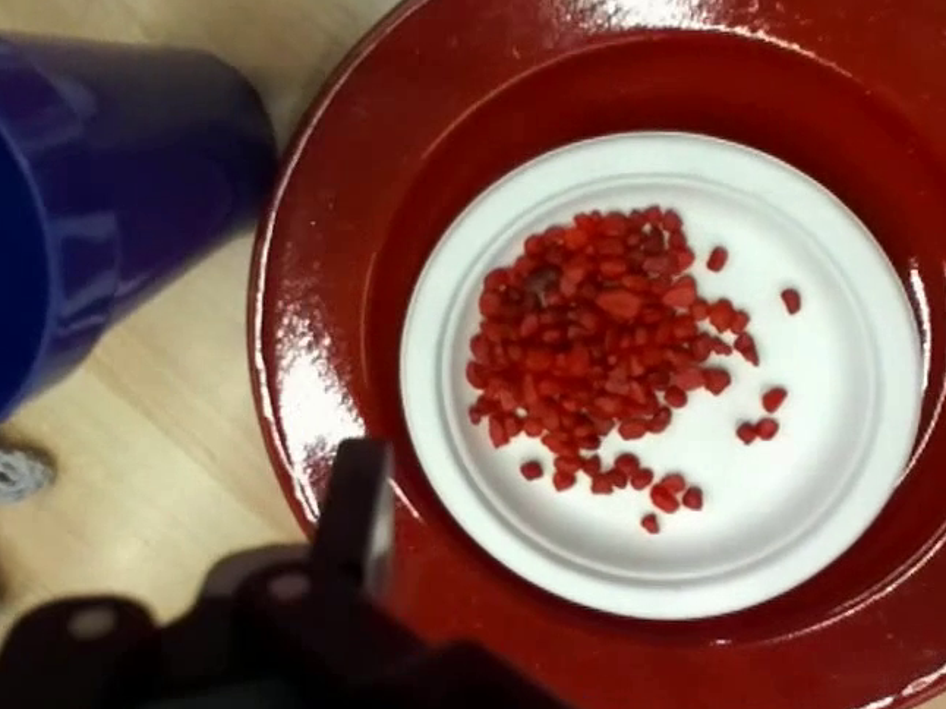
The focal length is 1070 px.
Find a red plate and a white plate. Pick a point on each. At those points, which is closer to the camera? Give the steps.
Red plate: at (740, 19), depth ≈ 28.8 cm
White plate: at (798, 488), depth ≈ 33.0 cm
Compare the depths: 28.8 < 33.0
Closer to the camera: red plate
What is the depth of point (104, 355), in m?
0.371
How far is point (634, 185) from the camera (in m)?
0.309
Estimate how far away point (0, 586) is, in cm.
40.9
